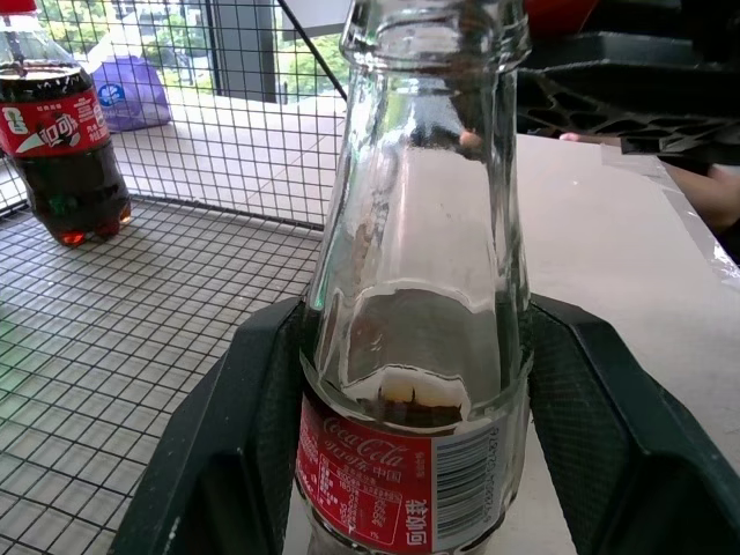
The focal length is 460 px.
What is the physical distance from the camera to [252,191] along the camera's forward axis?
390mm

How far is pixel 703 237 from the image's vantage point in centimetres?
36.2

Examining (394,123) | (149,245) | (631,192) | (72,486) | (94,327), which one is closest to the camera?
(394,123)

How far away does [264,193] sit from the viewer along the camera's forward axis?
39.0cm

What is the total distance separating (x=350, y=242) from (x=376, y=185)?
11 millimetres

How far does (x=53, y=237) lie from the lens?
1.035 ft

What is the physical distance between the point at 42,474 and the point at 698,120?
23.6 cm

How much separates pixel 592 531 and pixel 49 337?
25.7cm

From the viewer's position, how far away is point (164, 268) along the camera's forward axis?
0.29 meters

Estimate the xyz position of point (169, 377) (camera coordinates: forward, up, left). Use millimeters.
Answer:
(217, -47, 94)

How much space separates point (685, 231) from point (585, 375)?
0.38m

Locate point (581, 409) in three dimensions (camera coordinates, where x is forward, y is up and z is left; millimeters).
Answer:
(71, -21, -33)

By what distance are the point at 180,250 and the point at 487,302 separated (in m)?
0.28

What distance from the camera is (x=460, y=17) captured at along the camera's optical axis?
70 mm

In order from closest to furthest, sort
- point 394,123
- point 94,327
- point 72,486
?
point 394,123 < point 72,486 < point 94,327

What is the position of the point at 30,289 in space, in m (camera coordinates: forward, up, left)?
(0.265, -0.007, 0.196)

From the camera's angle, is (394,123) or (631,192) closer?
(394,123)

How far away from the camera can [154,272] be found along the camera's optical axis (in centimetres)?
28.8

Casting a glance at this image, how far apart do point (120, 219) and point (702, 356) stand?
374 mm

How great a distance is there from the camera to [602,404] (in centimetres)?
6.4

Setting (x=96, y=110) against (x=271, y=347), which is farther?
(x=96, y=110)

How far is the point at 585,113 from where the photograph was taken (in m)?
0.10

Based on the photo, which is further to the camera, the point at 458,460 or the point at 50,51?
the point at 50,51
